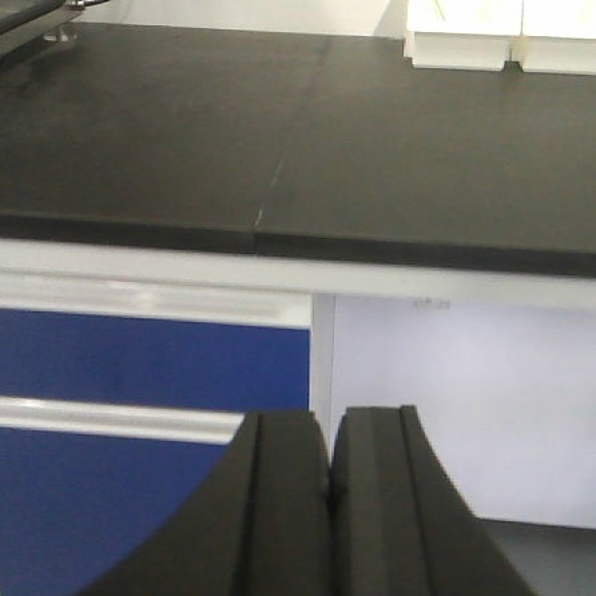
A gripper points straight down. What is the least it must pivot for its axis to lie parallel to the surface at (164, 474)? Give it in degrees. 3
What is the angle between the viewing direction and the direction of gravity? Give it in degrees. 56
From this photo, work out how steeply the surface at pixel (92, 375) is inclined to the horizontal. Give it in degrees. 87
